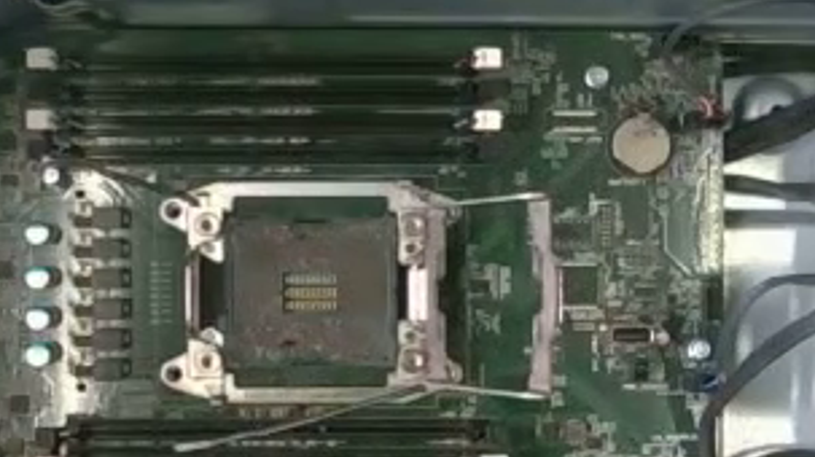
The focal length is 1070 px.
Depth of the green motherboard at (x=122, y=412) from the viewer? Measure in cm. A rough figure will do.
37
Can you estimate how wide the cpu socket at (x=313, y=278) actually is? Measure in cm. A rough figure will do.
9
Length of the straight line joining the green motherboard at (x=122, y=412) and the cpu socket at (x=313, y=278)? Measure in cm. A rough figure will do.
8
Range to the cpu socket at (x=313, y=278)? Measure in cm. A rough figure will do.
37
